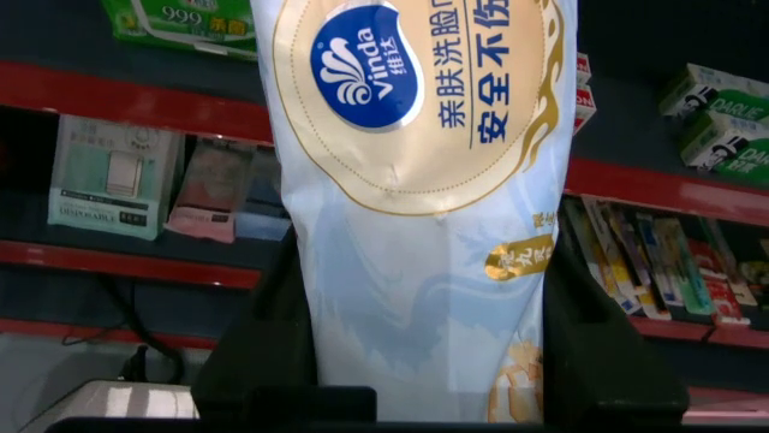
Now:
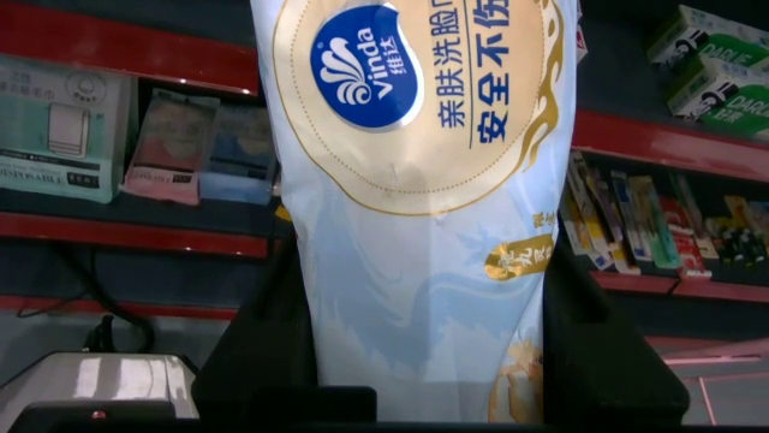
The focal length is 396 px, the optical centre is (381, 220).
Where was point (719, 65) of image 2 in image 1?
[727, 120]
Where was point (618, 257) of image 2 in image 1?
[646, 302]
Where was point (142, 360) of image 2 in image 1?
[169, 390]
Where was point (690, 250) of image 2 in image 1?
[724, 296]
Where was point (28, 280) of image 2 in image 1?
[74, 310]
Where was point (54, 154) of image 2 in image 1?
[110, 195]
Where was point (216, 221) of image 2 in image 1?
[249, 259]
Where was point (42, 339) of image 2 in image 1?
[82, 367]
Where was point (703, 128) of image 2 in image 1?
[718, 177]
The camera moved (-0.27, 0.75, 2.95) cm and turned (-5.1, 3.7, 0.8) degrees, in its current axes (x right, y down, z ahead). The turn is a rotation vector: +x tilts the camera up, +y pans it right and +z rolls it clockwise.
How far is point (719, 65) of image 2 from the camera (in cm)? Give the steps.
In image 1: (727, 120)
Lens distortion: small
Corrected for the turn = (727, 120) rotated by (5.1, -3.7, -0.8) degrees = (691, 83)
Shift in x = 691 - 719 = -28 px
Pixels from centre = 691 - 381 = 310 px
Depth = (focal length * move right - pixels from centre * move ahead) / shift = (396 * (-0.27) - 310 * 2.95) / (-28) = (-106.92 - 914.5) / (-28) = -1021.42 / (-28) = 36.5 cm
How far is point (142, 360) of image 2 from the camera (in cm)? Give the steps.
In image 1: (169, 390)
Lens distortion: small
Corrected for the turn = (169, 390) rotated by (5.1, -3.7, -0.8) degrees = (145, 358)
Shift in x = 145 - 142 = 3 px, too small to triangulate
Depth ≈ 83.2 cm
